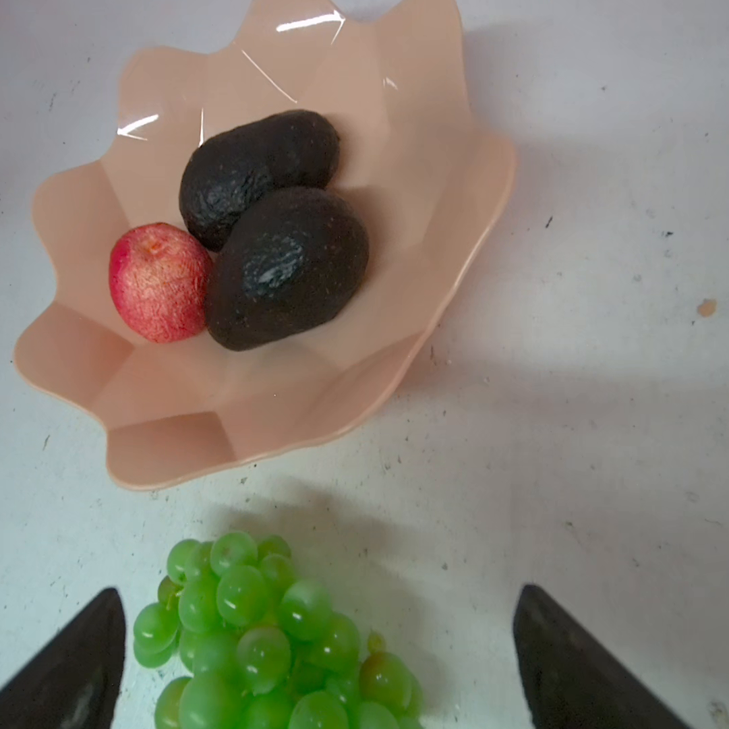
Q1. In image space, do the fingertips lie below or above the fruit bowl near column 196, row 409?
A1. below

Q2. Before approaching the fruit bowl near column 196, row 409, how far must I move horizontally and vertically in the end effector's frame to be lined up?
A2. 5.7 cm left, 4.0 cm down

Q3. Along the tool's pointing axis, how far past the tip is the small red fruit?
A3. 16.0 cm

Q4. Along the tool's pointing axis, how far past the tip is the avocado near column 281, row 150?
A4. 18.8 cm

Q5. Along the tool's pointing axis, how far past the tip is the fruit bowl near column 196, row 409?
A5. 13.1 cm

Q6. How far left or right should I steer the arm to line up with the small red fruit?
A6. 7.4 cm left

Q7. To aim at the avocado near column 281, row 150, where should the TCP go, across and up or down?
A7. 1.4 cm left, 6.9 cm up

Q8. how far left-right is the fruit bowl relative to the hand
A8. 5.7 cm left

